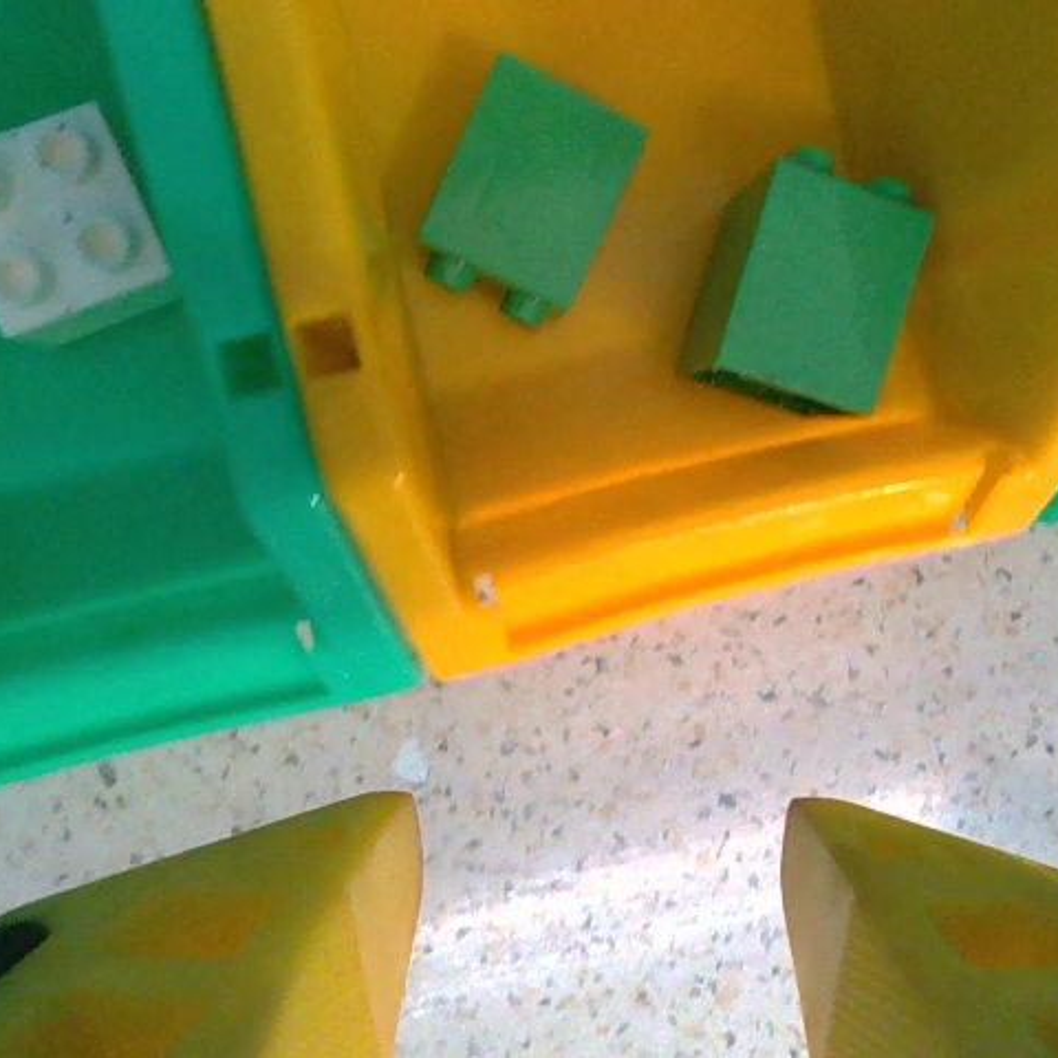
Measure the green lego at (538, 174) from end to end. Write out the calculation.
True size ≈ 3.8 cm
Endpoints: (492, 276), (576, 91)
Apparent size = √((576 - 492)² + (276 - 91)²) = 203 px
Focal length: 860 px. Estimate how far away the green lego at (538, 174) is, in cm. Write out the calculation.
Distance from the camera = focal length · true size / apparent size = 860 · 3.8 / 203 = 16.1 cm
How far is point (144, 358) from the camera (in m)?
0.171
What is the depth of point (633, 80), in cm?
17.5
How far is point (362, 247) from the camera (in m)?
0.107
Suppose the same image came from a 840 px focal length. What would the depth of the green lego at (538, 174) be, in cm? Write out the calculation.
Distance from the camera = focal length · true size / apparent size = 840 · 3.8 / 203 = 15.7 cm
